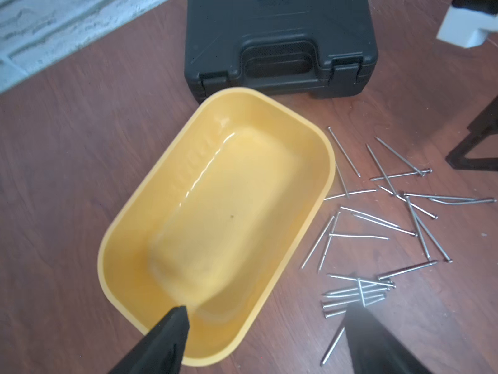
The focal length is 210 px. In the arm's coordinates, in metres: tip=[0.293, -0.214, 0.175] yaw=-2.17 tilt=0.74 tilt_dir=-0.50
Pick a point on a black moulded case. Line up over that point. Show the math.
Black moulded case: pixel (281, 45)
Going straight down, the gripper lands at: (278, 282)
Offset right in the image ≈ 0.009 m
Offset up in the image ≈ 0.249 m
Image right, in the arm's axes = (cos(yaw), sin(yaw)) = (cos(-2.17), sin(-2.17)) = (-0.564, -0.826)
Image up, in the arm's axes = (-sin(yaw), cos(yaw)) = (0.826, -0.564)
Move = offset right * image right + offset up * image up = 0.009 * (-0.564, -0.826) + 0.249 * (0.826, -0.564) = (0.201, -0.148) m
Goal = tip + move = (0.293, -0.214) + (0.201, -0.148) = (0.494, -0.362) m
Length of the move = sqrt(0.201^2 + (-0.148)^2) = 0.250 m
Lined up to begin with (within 0.02 m)? 0.250 >= 0.02, so no
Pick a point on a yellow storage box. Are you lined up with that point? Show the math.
Yellow storage box: pixel (329, 152)
Going straight down, the gripper lands at: (278, 282)
Offset right in the image ≈ 0.054 m
Offset up in the image ≈ 0.113 m
Image right, in the arm's axes = (cos(yaw), sin(yaw)) = (cos(-2.17), sin(-2.17)) = (-0.564, -0.826)
Image up, in the arm's axes = (-sin(yaw), cos(yaw)) = (0.826, -0.564)
Move = offset right * image right + offset up * image up = 0.054 * (-0.564, -0.826) + 0.113 * (0.826, -0.564) = (0.063, -0.108) m
Goal = tip + move = (0.293, -0.214) + (0.063, -0.108) = (0.356, -0.322) m
Length of the move = sqrt(0.063^2 + (-0.108)^2) = 0.125 m
Lined up (within 0.02 m)? 0.125 >= 0.02, so no
